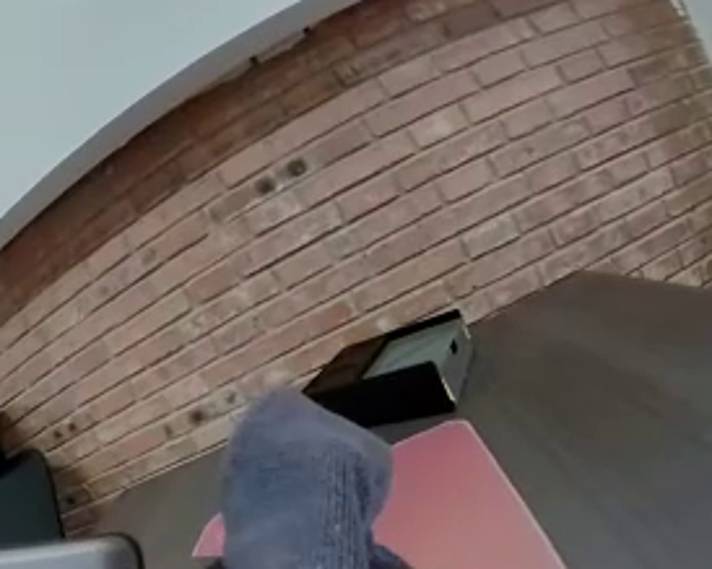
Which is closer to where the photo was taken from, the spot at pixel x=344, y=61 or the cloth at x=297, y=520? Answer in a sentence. The cloth at x=297, y=520 is nearer.
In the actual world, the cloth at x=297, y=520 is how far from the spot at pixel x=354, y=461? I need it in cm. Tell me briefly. About 2.2 cm, straight-line.
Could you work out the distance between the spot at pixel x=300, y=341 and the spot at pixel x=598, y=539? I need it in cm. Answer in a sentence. The distance is about 64.3 cm.
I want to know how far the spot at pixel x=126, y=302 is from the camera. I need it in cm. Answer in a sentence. The depth is 77.5 cm.
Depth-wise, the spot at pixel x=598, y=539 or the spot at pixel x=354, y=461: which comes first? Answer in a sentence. The closer one is the spot at pixel x=354, y=461.
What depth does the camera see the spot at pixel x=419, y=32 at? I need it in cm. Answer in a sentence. That's 76.9 cm.
